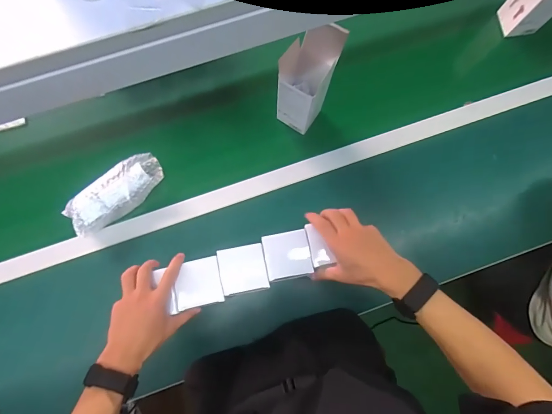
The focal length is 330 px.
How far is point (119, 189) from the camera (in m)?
0.643
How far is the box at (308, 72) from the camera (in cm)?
65.1
